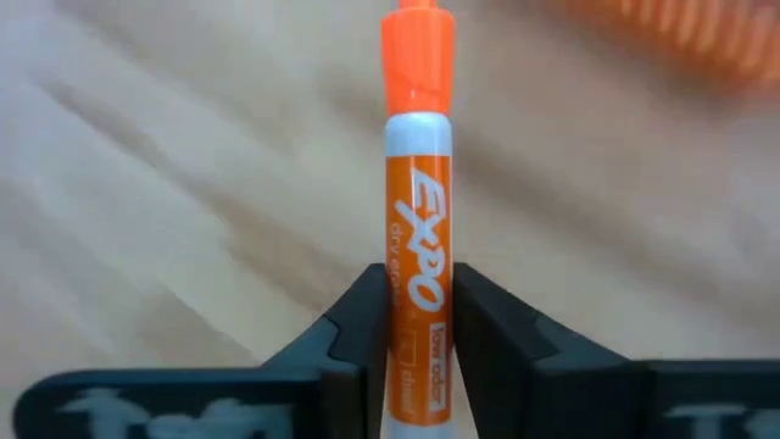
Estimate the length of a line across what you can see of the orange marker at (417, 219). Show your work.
Physical size ~ 1.5 cm
Edges: (386, 219), (450, 219)
Size in pixels = 450 - 386 = 64 px
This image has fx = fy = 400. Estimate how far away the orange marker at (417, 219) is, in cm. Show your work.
Depth = focal length * physical size / size in pixels = 400 * 1.5 / 64 = 9.4 cm
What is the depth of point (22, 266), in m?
0.203
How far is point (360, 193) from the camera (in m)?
0.171
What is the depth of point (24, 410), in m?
0.035
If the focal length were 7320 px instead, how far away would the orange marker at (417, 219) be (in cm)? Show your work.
Depth = focal length * physical size / size in pixels = 7320 * 1.5 / 64 = 171.6 cm
